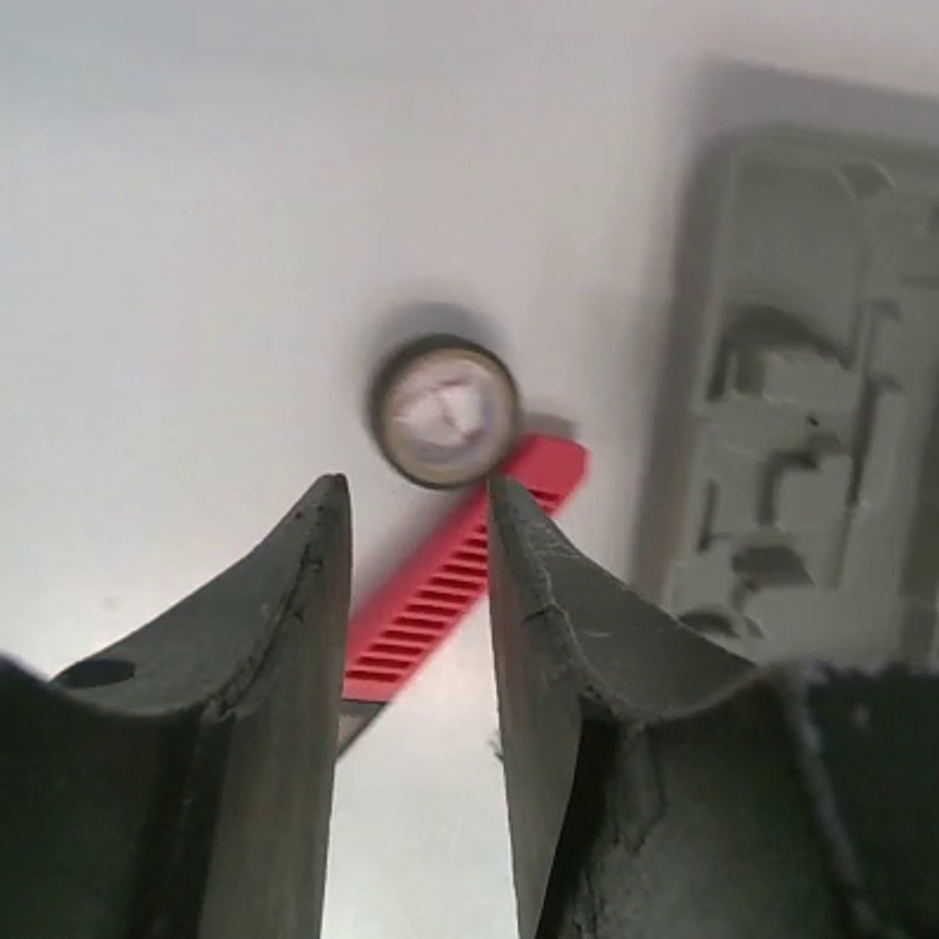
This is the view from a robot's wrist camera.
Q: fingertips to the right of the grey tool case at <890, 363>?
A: No.
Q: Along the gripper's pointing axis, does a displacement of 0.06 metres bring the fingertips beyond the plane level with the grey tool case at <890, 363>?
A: No.
